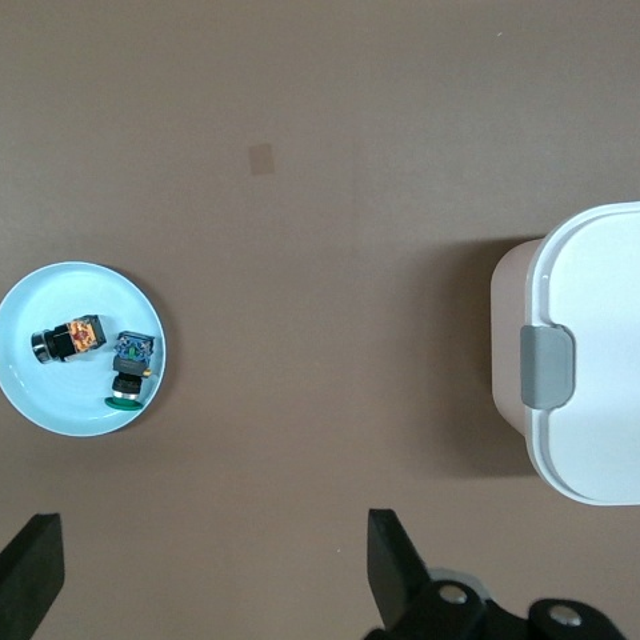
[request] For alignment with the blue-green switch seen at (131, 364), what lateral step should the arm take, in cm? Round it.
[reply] left 11 centimetres
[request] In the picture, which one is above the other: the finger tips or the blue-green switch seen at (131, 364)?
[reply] the blue-green switch seen at (131, 364)
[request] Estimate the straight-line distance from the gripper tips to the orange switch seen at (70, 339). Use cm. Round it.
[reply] ~40 centimetres
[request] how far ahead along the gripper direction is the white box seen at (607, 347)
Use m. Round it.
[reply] ~0.23 metres
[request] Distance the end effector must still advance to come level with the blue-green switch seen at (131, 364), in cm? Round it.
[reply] ~36 centimetres
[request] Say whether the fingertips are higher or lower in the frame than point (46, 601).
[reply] higher
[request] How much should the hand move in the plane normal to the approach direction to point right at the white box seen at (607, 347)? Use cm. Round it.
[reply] right 28 centimetres; up 3 centimetres
